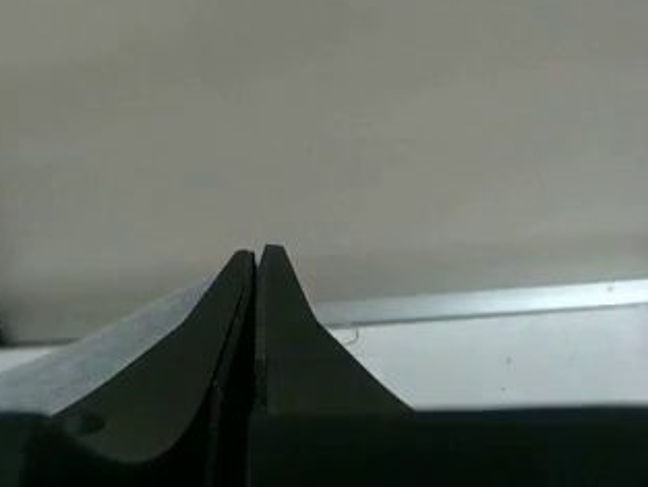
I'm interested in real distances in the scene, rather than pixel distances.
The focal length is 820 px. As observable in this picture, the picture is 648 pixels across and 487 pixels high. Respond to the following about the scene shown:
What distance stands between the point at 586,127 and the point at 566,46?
0.07m

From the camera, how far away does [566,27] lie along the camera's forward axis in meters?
0.40

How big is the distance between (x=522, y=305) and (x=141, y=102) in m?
0.33

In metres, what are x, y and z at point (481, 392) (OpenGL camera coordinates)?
(0.112, -0.105, -0.602)

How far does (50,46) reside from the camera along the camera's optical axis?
0.43 meters

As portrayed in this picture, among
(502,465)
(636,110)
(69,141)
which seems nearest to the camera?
(502,465)

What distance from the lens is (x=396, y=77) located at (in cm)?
43.7

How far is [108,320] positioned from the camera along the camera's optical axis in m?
0.72

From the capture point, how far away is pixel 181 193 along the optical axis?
54.5cm

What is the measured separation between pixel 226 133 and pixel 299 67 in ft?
0.25

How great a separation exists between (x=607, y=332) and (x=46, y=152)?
410mm

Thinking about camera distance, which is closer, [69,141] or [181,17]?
[181,17]

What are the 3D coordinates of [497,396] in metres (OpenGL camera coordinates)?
(0.123, -0.107, -0.597)

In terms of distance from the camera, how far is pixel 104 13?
0.40 m

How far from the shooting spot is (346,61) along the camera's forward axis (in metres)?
0.43

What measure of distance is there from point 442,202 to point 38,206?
282 mm

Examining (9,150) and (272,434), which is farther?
(9,150)

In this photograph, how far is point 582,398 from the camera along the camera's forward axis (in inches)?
22.93

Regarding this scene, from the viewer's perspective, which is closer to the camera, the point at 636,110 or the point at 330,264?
the point at 636,110

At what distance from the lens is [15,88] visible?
45.7 centimetres

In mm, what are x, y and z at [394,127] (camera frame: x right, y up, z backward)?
(41, 68, -475)

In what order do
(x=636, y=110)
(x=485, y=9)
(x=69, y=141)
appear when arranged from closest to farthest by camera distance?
(x=485, y=9)
(x=636, y=110)
(x=69, y=141)

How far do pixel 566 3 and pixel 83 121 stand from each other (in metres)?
0.28
